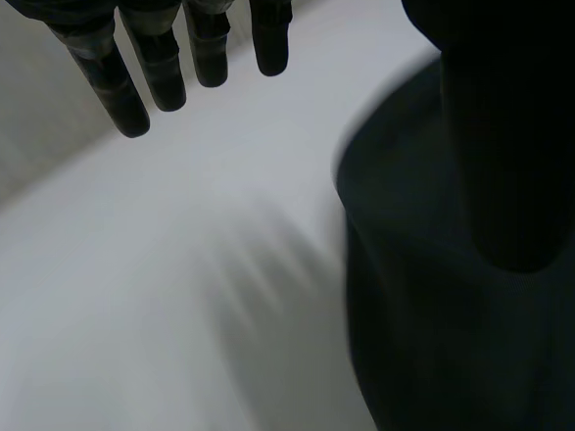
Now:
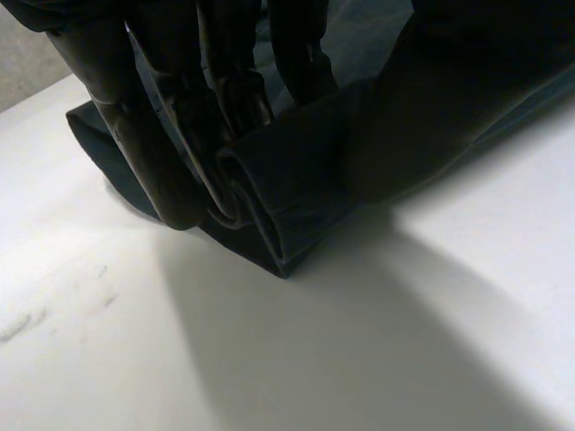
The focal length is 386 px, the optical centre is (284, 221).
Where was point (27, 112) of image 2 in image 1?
[86, 162]
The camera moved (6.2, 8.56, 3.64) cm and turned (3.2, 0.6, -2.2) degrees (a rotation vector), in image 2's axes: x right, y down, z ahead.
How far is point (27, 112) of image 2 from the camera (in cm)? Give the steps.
Match in image 1: (86, 162)
Lens distortion: small
Corrected for the turn = (86, 162) rotated by (-3.2, -0.6, 2.2) degrees = (84, 176)
Parallax in y = 176 - 112 = 64 px
Pixels from centre = 176 - 221 = -45 px
Depth = (focal length * move down - pixels from centre * move ahead) / parallax = (386 * 8.56 - (-45) * 3.64) / 64 = (3304.16 - (-163.8)) / 64 = 3467.96 / 64 = 54.2 cm
